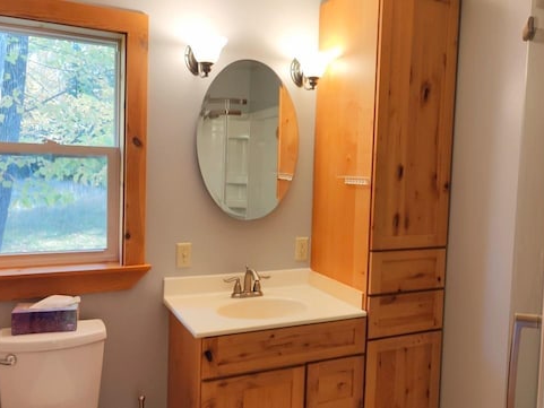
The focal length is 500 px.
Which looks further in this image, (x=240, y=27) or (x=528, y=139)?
(x=240, y=27)

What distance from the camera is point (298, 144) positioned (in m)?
2.55

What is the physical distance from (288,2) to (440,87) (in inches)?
34.6

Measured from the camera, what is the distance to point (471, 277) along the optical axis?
2.11 metres

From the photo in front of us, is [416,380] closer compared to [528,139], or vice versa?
[528,139]

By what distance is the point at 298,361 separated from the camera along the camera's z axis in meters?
2.01

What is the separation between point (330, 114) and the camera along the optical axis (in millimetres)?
2452

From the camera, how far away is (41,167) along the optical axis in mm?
2179

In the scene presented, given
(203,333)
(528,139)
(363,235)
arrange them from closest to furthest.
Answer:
(528,139), (203,333), (363,235)

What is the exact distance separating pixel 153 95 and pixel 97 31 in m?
0.35

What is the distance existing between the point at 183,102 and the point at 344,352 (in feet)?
4.37

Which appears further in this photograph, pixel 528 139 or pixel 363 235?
pixel 363 235

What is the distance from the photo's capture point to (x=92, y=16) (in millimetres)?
2124

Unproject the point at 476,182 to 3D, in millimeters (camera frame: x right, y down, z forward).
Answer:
(883, -93, 2090)

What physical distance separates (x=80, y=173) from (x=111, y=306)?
61 centimetres

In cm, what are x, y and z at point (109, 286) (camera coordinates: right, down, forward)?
(-71, 36, 223)

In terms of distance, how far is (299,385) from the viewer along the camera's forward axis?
2.01 m

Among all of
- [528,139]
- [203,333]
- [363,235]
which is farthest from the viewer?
[363,235]

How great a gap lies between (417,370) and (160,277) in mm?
1268

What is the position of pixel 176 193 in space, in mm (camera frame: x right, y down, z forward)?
(-440, -47, 2335)

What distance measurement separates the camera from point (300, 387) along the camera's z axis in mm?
2016

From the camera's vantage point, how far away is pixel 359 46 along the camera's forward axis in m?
2.22

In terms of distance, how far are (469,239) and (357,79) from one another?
87 cm
